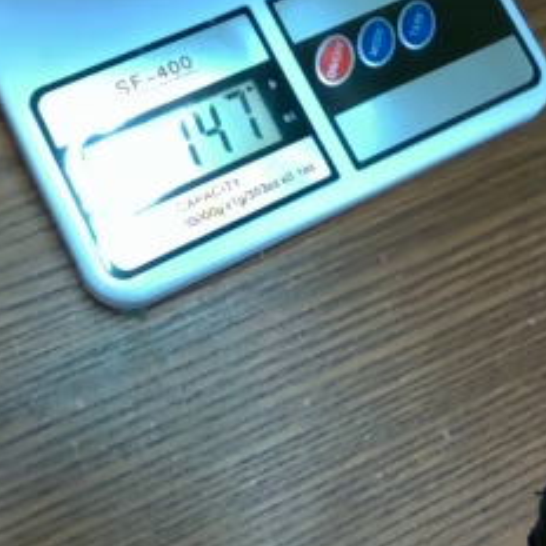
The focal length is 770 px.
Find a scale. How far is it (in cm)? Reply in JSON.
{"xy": [252, 57], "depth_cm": 21.4}
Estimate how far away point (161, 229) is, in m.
0.199
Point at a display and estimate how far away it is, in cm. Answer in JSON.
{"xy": [149, 158], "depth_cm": 20.3}
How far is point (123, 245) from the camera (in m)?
0.197
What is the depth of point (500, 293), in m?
0.220
